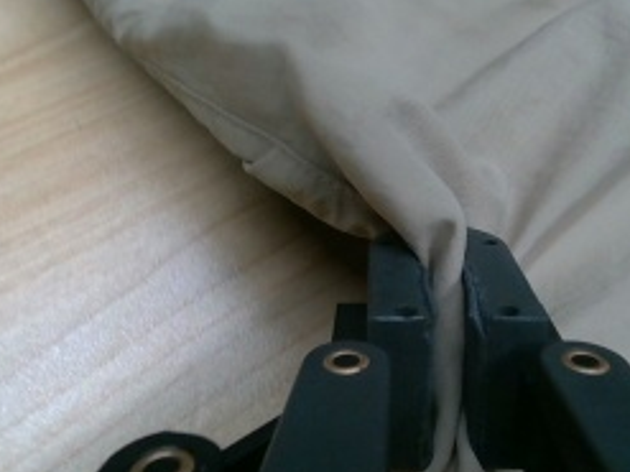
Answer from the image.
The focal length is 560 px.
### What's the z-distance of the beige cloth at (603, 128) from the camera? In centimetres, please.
16.8

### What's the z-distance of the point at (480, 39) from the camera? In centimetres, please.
18.4

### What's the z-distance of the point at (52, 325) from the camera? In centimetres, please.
13.8

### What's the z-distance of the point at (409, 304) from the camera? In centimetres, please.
8.3

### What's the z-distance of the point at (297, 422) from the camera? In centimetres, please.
6.1

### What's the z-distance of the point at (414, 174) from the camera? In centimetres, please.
10.5

